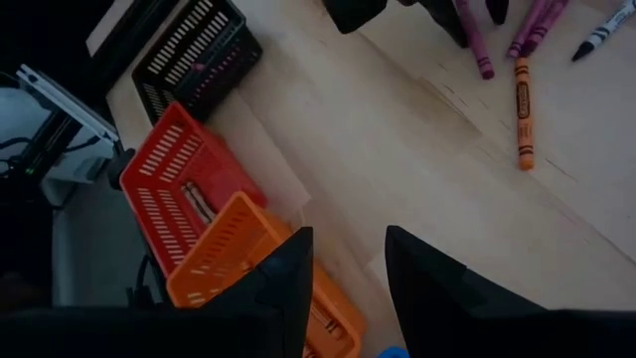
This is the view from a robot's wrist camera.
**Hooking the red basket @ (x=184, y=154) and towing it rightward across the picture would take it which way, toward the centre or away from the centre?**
toward the centre

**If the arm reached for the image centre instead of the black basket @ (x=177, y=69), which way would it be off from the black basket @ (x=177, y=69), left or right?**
right

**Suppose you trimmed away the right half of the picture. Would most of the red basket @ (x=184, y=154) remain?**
yes

